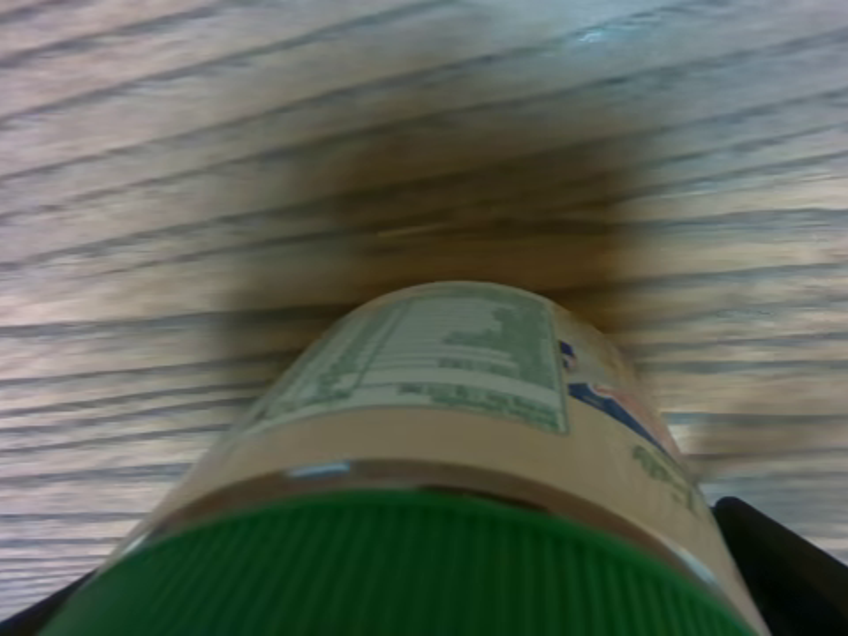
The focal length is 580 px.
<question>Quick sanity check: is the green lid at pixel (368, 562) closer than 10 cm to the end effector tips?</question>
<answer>Yes.</answer>
